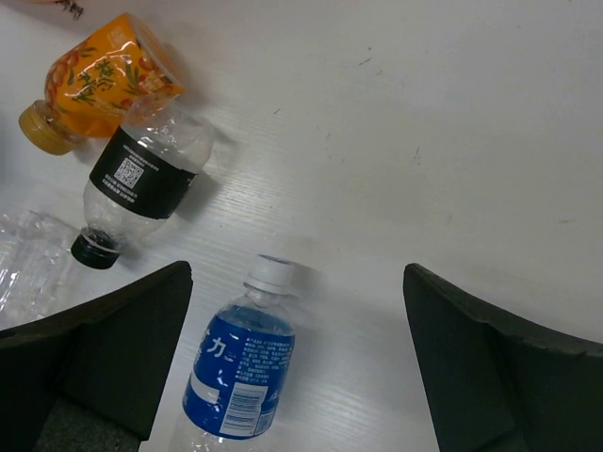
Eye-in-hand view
| distance from the white-capped blue-labelled bottle at (240, 372) to pixel (329, 393) | 0.10 m. |
| which nearer the white-capped blue-labelled bottle at (240, 372) vs the orange bottle at (99, 80) | The white-capped blue-labelled bottle. |
| pixel (31, 336) to the orange bottle at (99, 80) dist | 0.23 m. |
| Distance (pixel (470, 254), pixel (423, 360)) | 0.18 m. |
